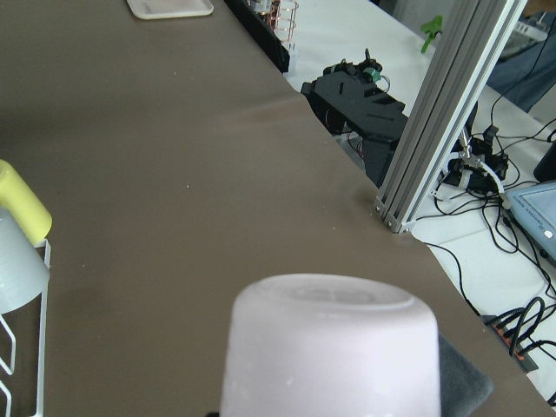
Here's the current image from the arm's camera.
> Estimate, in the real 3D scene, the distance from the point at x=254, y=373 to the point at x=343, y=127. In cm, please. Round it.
Around 78 cm
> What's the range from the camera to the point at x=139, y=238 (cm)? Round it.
Around 56 cm
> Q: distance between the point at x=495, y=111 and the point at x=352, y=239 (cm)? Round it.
Around 77 cm
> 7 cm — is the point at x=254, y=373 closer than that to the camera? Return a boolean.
False
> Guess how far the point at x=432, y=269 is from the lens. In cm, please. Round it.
Around 57 cm
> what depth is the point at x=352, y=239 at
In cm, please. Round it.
Around 60 cm
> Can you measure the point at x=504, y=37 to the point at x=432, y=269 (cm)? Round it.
Around 31 cm
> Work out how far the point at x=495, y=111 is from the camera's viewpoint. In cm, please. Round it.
Around 111 cm
